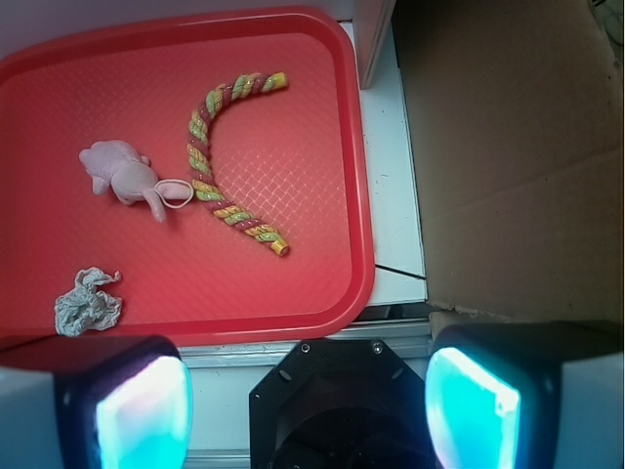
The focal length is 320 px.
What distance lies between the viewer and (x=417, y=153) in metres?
0.281

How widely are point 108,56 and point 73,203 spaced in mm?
150

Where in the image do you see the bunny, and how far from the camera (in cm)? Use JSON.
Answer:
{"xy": [122, 174], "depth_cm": 27.0}

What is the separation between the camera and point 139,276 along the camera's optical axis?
28.7 cm

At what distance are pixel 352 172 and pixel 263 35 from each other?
0.528 ft

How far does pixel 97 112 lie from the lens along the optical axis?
0.298 metres

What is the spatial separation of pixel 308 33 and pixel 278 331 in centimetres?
28.0

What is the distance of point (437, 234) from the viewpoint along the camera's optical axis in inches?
10.06

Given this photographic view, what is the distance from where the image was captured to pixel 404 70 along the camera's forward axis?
0.937ft

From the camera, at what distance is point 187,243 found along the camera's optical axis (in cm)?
28.9

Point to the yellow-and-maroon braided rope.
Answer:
(199, 157)

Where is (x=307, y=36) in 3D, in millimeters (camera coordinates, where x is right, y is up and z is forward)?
(10, 196, 304)

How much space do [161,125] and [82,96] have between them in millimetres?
90

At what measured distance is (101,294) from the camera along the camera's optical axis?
0.277m

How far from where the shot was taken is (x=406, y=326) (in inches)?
11.17

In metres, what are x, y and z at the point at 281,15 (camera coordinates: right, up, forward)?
(-0.014, 0.211, 0.292)
